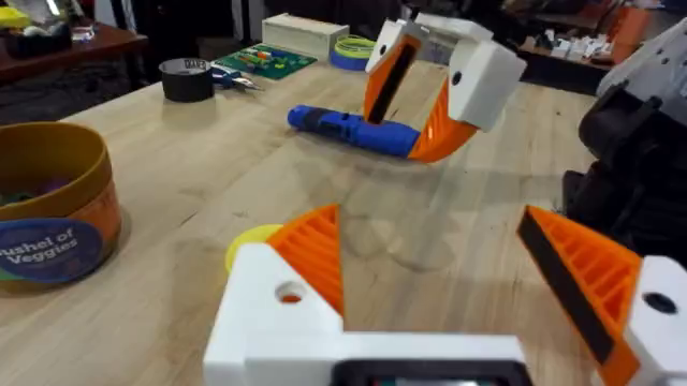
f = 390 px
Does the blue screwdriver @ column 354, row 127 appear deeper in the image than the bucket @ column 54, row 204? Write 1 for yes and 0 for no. 1
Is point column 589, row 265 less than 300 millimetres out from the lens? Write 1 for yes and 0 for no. 1
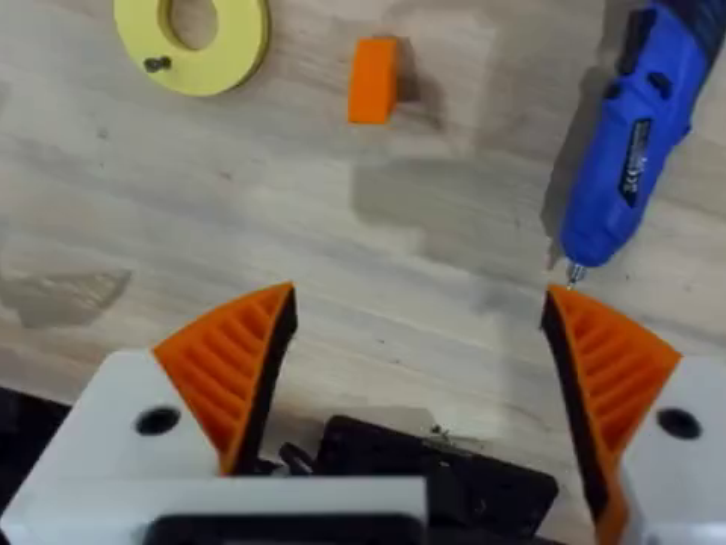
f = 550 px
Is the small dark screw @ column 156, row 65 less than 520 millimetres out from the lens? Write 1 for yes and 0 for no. 1
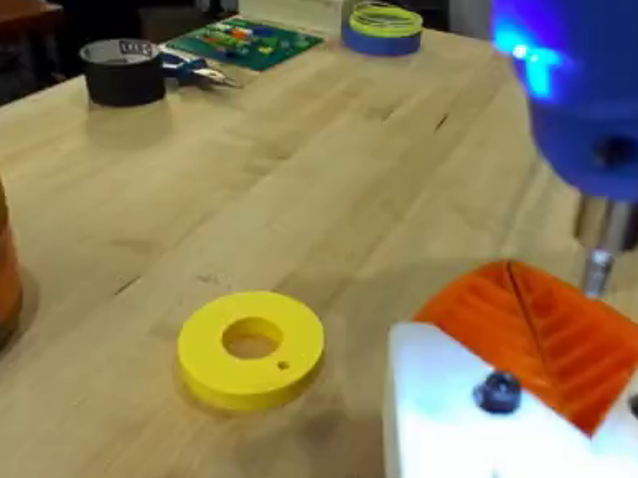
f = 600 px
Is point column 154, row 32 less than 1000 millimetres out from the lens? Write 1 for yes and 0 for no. 0
